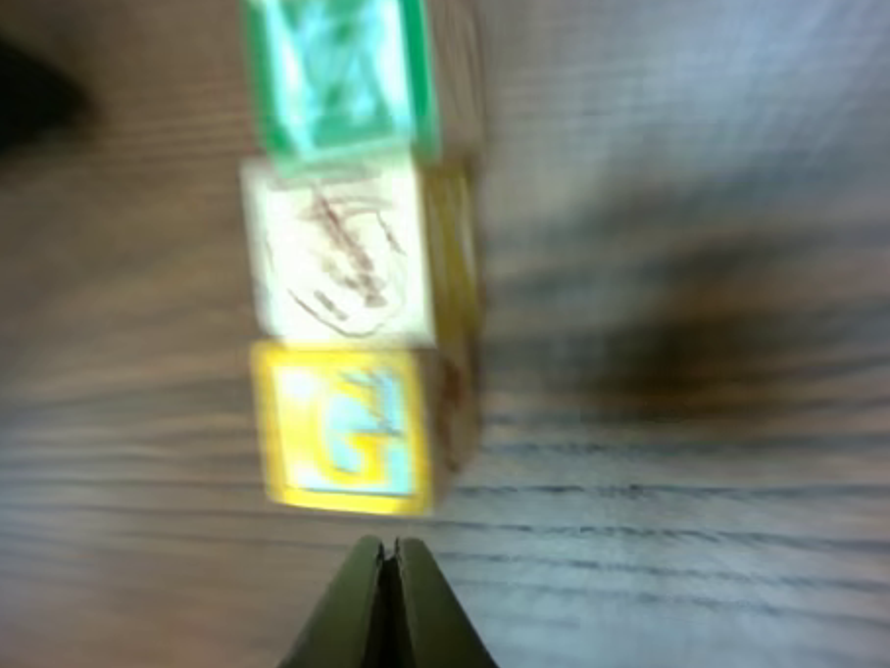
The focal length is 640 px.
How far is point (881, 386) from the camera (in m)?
0.107
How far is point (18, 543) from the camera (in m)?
0.209
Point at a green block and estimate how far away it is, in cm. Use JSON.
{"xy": [363, 51], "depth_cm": 10.2}
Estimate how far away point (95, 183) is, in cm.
16.8
